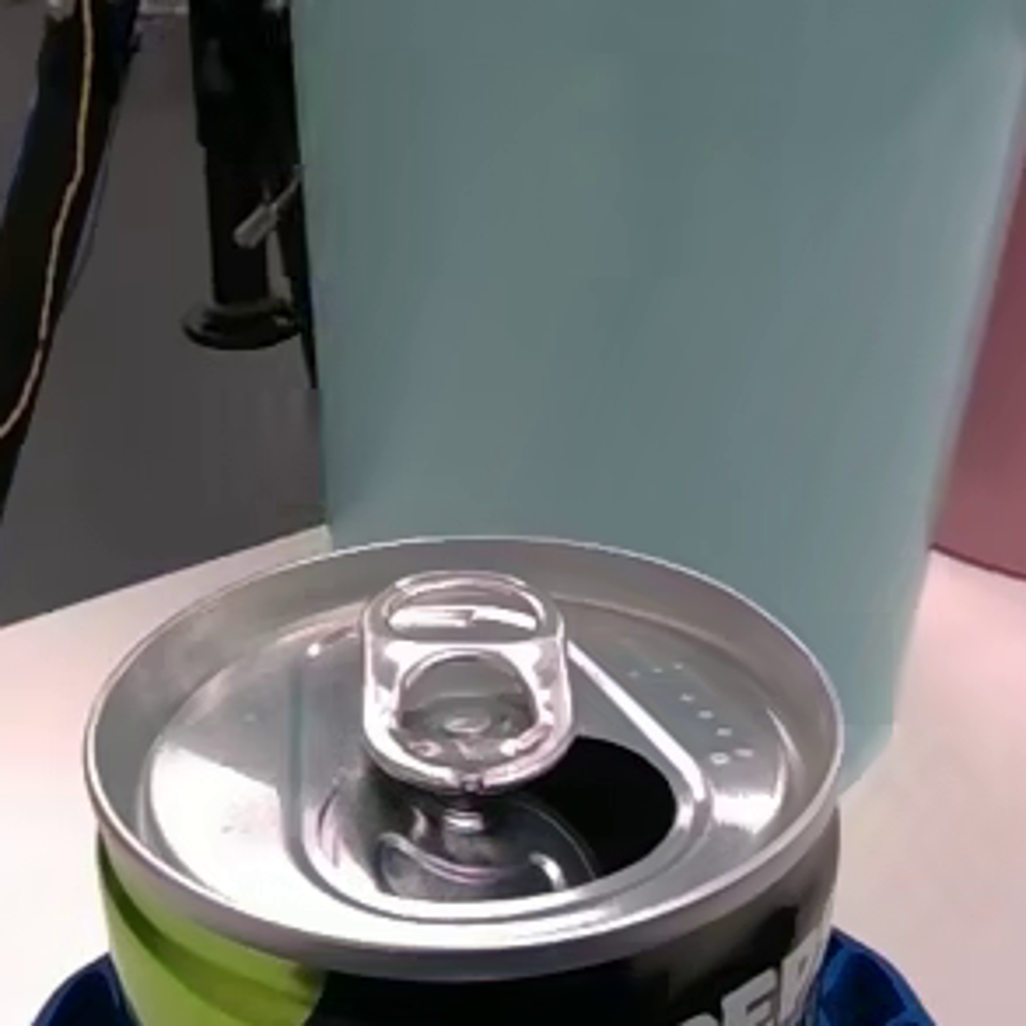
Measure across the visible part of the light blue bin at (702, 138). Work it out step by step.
True span ≈ 13.9 cm
Edges: (299, 84), (997, 251)
Apparent span = √((997 - 299)² + (251 - 84)²) = 718 px
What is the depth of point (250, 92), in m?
0.686
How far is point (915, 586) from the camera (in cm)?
32.1
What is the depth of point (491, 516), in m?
0.271
